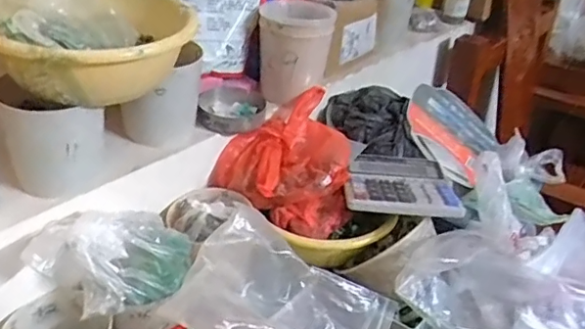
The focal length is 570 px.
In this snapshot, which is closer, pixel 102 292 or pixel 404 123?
pixel 102 292

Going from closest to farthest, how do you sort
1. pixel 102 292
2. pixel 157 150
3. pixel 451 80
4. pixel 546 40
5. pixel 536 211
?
1. pixel 102 292
2. pixel 157 150
3. pixel 536 211
4. pixel 451 80
5. pixel 546 40

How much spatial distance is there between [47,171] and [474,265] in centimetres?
54.1

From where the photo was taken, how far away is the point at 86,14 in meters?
0.595

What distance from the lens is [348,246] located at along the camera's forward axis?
0.767 meters

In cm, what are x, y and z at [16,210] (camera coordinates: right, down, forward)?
(-30.6, 5.0, 62.6)

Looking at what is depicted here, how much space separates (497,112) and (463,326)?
1.154 m

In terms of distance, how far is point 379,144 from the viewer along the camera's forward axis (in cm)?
90.2

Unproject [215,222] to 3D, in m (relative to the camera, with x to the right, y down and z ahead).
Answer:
(-0.102, 0.078, 0.755)

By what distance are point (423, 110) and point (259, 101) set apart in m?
0.295

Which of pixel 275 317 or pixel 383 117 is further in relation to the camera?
pixel 383 117

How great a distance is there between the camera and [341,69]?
1.040 metres

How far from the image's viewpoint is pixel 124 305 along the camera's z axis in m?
0.642

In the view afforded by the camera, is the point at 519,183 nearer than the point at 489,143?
Yes

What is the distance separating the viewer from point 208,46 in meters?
0.824

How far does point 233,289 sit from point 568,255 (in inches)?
18.87

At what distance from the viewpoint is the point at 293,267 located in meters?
0.721

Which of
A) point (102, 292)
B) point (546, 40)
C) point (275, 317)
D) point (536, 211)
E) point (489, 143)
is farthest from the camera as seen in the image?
point (546, 40)

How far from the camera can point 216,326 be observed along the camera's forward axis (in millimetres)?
619

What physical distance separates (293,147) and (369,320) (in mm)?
264

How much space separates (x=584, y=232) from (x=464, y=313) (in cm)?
23.2

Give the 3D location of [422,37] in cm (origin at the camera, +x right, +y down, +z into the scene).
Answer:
(30.0, -29.3, 130.9)

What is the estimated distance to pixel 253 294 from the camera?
70.0cm
